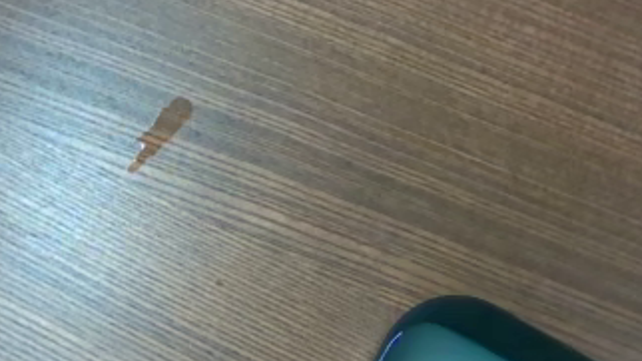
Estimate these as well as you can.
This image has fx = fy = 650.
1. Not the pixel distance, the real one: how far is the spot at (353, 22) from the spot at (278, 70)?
3.7 centimeters
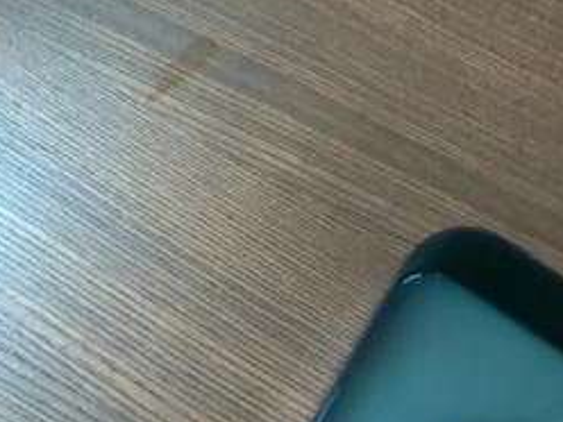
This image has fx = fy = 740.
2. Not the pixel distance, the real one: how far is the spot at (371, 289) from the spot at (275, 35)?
10.9 centimeters
